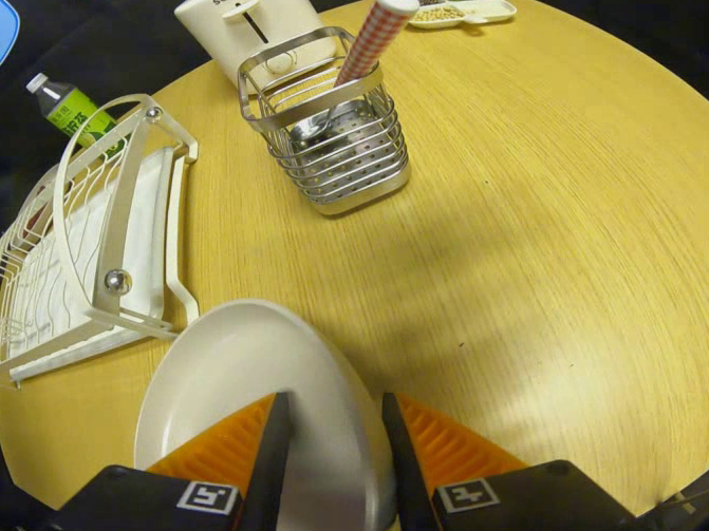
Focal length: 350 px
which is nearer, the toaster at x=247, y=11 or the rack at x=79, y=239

The toaster is nearer the lens.

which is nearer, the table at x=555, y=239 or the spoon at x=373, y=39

The spoon is nearer the lens.

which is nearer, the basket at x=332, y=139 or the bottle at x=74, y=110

The basket is nearer the lens.

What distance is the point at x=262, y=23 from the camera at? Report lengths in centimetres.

Approximately 22.9 cm.

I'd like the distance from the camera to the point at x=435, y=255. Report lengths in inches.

I'd estimate 7.2 in.

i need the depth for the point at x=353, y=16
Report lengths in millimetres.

About 366 mm from the camera.

